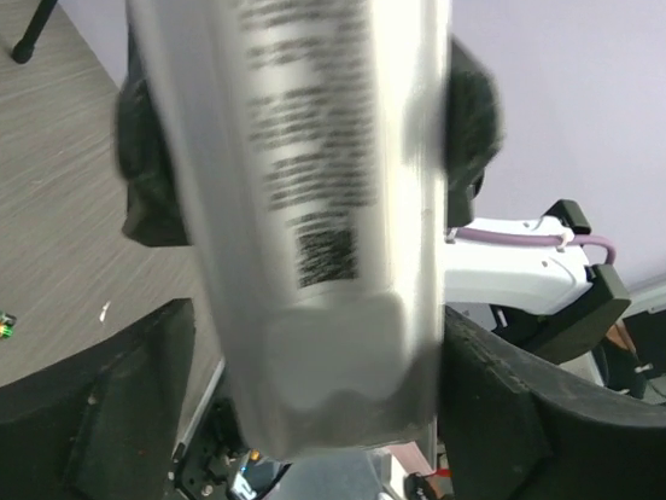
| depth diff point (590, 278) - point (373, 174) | 11.5 inches. |
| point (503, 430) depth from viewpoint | 3.6 inches. |
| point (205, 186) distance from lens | 3.5 inches. |
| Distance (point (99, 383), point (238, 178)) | 1.7 inches. |
